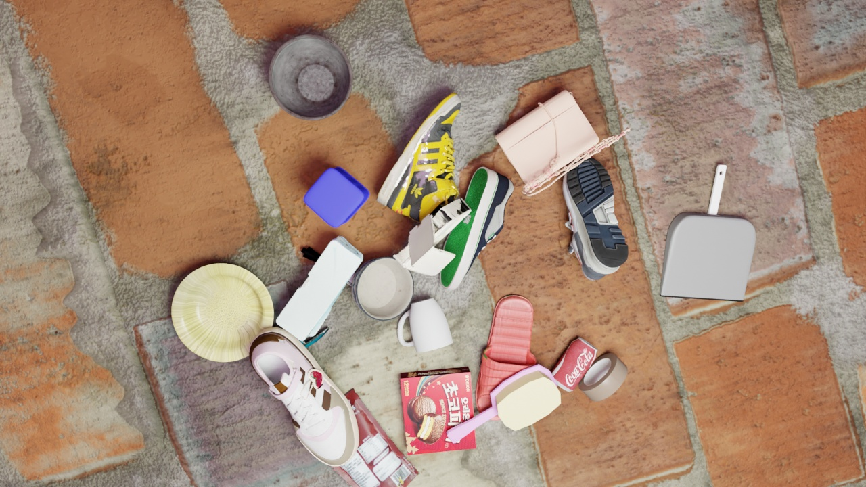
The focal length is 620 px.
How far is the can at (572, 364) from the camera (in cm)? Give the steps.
Opposite edges: (589, 342), (558, 386)
Actual size across the line of sight ≈ 10.1 cm
Size in pixels = √((589 − 558)² + (386 − 342)²) = 54 px
Depth = focal length × actual size / size in pixels = 620 × 10.1 / 54 = 116.0 cm
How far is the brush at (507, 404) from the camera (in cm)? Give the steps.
Opposite edges: (446, 440), (552, 376)
Actual size across the line of sight ≈ 23.1 cm
Size in pixels = √((552 − 446)² + (440 − 376)²) = 124 px
Depth = focal length × actual size / size in pixels = 620 × 23.1 / 124 = 115.5 cm
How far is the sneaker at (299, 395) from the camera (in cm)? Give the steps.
Opposite edges: (266, 329), (348, 460)
Actual size across the line of sight ≈ 27.8 cm
Size in pixels = √((348 − 266)² + (460 − 329)²) = 155 px
Depth = focal length × actual size / size in pixels = 620 × 27.8 / 155 = 111.2 cm
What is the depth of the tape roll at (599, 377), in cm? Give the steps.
Opposite edges: (620, 360), (586, 396)
Actual size across the line of sight ≈ 9.4 cm
Size in pixels = √((620 − 586)² + (396 − 360)²) = 50 px
Depth = focal length × actual size / size in pixels = 620 × 9.4 / 50 = 116.6 cm
